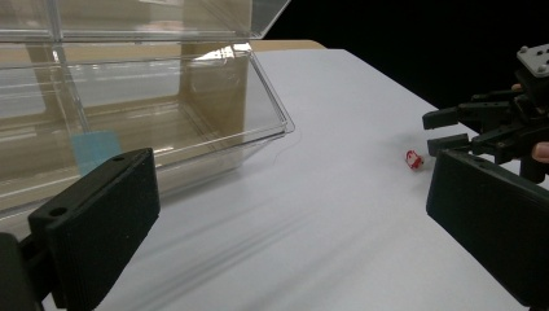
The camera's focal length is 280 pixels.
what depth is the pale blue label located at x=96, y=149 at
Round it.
14 centimetres
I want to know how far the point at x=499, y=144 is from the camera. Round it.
29 centimetres
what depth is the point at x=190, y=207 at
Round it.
24 centimetres
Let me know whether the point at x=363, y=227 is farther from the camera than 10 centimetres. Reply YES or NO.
YES
